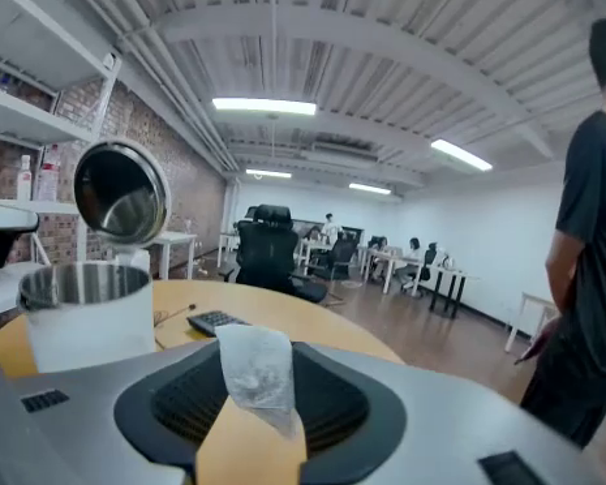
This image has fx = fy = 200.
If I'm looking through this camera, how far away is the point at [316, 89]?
220.9 cm
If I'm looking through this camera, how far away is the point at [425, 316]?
277.1 cm
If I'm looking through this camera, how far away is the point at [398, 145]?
292.2 cm
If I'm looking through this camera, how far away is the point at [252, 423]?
21.4 cm
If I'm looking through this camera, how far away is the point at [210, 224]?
446.8 cm
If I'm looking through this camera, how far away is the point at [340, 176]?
490.8 cm
